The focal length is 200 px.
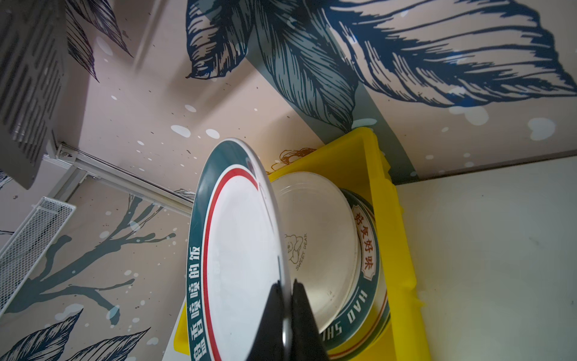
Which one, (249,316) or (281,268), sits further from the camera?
(249,316)

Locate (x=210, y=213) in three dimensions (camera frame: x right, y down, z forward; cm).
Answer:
(-8.5, 3.7, 22.1)

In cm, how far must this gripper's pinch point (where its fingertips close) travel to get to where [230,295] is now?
11.5

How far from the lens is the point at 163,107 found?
0.309 meters

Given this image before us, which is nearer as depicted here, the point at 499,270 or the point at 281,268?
the point at 281,268

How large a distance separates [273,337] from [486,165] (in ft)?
0.987

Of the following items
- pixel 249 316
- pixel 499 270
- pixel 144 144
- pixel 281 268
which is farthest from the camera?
pixel 144 144

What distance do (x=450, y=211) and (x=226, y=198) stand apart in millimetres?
249

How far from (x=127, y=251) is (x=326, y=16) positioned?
68.8 centimetres

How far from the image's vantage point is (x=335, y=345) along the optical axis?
0.193 m

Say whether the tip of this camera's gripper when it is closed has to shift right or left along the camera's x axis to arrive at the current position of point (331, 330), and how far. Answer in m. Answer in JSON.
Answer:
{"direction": "right", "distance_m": 0.044}

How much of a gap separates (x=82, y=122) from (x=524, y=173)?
0.671 meters

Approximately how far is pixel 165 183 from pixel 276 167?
1.302 ft

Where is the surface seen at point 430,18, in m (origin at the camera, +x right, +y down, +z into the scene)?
(0.107, -0.111, 0.151)

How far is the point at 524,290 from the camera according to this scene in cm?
17.1

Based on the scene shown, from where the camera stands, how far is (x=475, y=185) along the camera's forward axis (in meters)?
0.225

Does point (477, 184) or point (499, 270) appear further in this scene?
point (477, 184)

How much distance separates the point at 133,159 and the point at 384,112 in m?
0.550

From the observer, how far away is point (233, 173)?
182mm

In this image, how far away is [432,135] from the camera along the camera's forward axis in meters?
0.234

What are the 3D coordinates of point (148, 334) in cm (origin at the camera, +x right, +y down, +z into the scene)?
(-38.2, 40.4, 55.4)

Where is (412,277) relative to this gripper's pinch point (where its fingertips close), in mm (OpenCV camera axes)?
(96, 21, 60)

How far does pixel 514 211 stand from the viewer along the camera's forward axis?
19.5cm

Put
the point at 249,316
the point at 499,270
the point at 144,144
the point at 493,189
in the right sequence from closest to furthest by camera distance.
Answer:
the point at 249,316 < the point at 499,270 < the point at 493,189 < the point at 144,144

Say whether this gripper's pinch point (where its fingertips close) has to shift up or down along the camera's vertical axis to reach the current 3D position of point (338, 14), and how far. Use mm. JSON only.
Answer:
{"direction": "up", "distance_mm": 173}

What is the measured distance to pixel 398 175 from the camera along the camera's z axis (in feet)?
0.971

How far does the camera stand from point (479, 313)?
0.182m
